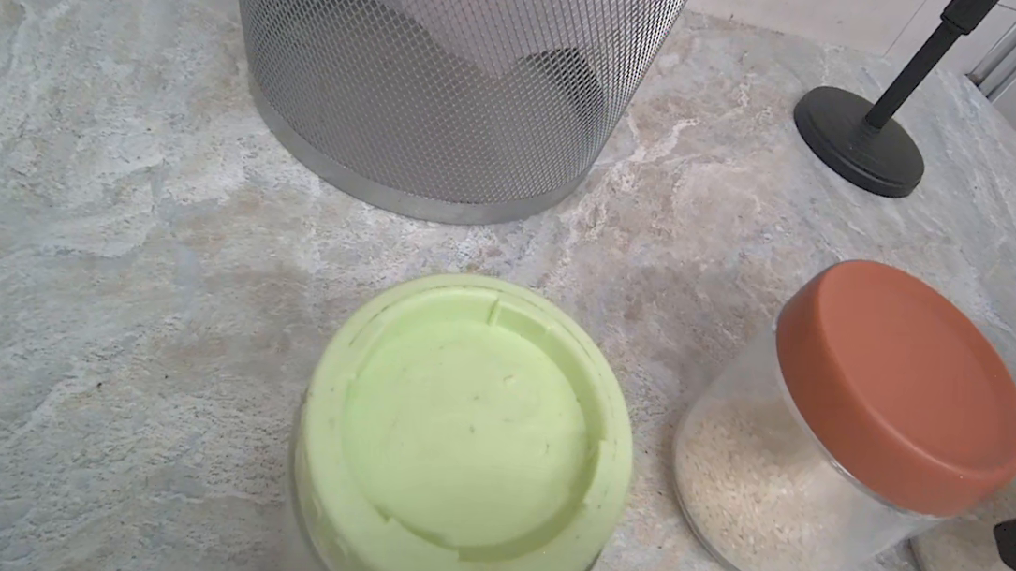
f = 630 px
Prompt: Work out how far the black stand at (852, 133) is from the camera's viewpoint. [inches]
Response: 19.8 in

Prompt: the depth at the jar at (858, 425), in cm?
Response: 19.5 cm

